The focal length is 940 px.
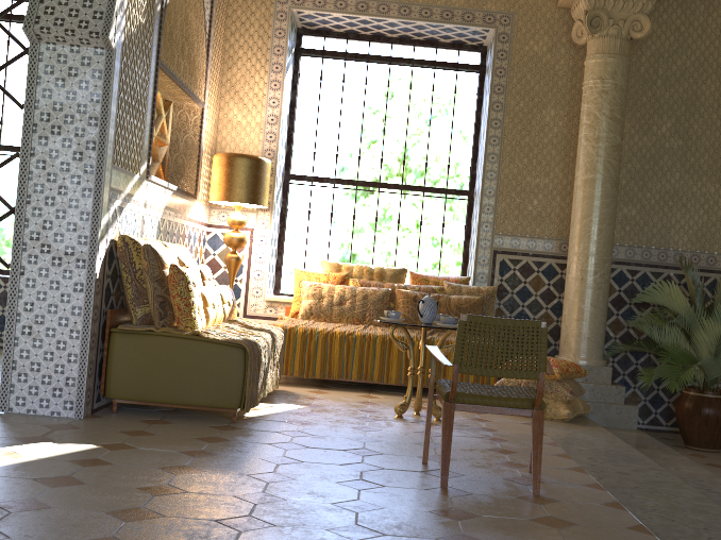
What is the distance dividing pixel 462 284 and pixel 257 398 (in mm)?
4569

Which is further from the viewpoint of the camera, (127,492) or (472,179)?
(472,179)

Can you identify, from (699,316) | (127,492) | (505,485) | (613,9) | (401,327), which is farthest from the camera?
(613,9)

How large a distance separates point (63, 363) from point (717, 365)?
7.23 metres

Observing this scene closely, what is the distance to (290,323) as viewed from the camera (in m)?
11.8

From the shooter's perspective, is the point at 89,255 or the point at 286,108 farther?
the point at 286,108

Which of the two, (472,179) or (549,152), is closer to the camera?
(549,152)

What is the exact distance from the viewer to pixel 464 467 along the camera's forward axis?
7.23 meters

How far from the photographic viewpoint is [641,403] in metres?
12.8

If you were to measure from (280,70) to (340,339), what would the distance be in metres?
3.93

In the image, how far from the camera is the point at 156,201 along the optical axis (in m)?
9.98

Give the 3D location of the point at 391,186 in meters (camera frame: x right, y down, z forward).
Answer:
(0.47, -1.23, 13.89)

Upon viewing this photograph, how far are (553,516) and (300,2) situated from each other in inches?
357

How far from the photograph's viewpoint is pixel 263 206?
40.8 feet

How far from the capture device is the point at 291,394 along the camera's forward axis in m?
10.7

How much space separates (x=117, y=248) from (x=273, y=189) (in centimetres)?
452

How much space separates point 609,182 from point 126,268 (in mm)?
6386

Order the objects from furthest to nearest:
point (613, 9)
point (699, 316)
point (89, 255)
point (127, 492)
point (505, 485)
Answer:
point (613, 9) > point (699, 316) > point (89, 255) > point (505, 485) > point (127, 492)

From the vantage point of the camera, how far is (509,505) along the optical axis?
19.9 feet

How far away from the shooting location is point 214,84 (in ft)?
41.1

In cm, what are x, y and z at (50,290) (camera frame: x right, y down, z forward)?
(-258, 18, 799)

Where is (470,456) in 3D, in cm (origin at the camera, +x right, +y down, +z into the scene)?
(91, 154, 771)

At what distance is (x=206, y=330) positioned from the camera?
28.7 feet
